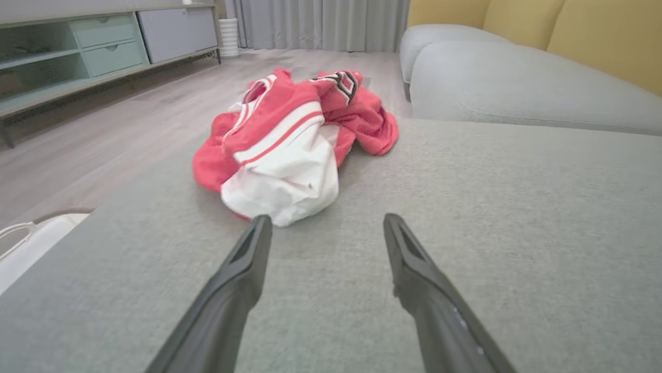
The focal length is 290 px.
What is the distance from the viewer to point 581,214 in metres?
0.226

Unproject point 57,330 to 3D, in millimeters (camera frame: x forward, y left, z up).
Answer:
(158, 166, -87)

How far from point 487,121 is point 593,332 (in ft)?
1.747

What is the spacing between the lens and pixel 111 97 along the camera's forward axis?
1.853 m

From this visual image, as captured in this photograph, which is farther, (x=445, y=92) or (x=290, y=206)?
(x=445, y=92)

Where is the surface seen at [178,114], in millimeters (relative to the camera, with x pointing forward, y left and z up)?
(1576, 838, 400)

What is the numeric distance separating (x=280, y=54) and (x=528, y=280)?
3465 mm

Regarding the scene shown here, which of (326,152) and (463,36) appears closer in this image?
(326,152)

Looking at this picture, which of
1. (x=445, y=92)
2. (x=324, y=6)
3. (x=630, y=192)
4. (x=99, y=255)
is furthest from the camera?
(x=324, y=6)

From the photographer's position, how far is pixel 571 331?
153 mm

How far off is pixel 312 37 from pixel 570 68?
3.153 m

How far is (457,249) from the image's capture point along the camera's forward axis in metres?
0.200

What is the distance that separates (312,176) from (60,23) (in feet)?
6.490

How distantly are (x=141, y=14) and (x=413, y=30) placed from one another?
6.122 ft

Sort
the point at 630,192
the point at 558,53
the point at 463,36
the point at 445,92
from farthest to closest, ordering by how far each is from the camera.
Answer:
the point at 463,36, the point at 558,53, the point at 445,92, the point at 630,192

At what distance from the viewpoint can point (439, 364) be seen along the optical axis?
6.3cm

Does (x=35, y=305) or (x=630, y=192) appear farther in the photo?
(x=630, y=192)

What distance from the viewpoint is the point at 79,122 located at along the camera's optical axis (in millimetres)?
1491

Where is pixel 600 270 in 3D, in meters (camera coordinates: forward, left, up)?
(0.183, -0.179, -0.055)

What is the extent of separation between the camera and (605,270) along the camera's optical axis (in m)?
0.182

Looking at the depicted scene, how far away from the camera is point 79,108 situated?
5.529 feet

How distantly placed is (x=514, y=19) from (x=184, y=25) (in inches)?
90.78

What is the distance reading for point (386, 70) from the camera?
254.3cm
